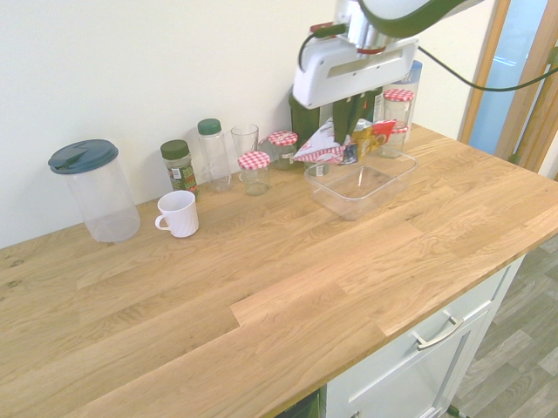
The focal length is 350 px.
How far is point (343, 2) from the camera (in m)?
0.422
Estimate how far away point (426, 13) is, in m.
0.291
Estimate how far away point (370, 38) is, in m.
0.429
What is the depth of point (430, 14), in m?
0.291
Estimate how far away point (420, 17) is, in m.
0.295
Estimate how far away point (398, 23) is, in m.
0.307
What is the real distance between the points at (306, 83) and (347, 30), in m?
0.080
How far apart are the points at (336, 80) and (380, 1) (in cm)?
16.8
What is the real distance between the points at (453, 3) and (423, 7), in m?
0.023
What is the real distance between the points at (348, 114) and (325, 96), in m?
0.078
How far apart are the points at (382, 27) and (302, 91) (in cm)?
15.8
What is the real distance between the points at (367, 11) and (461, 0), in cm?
7.9
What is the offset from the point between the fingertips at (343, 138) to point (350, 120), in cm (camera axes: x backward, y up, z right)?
3.7, 2.0, 0.6
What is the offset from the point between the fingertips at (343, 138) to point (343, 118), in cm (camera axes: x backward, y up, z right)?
4.6, 2.1, -0.7
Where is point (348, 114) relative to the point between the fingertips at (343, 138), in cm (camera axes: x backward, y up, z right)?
5.1, 2.6, -0.1
